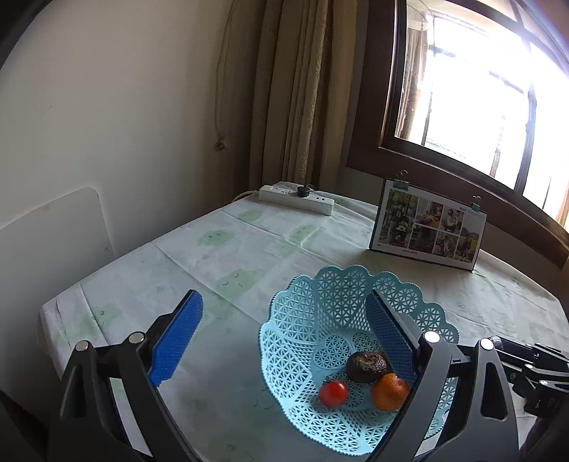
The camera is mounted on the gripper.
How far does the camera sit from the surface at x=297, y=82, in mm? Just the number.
641
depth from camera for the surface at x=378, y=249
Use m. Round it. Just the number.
0.40
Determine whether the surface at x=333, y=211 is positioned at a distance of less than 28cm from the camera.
no
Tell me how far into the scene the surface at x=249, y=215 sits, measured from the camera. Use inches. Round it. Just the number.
18
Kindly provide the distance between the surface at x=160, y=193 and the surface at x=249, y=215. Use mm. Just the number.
353
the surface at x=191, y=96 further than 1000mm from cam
no
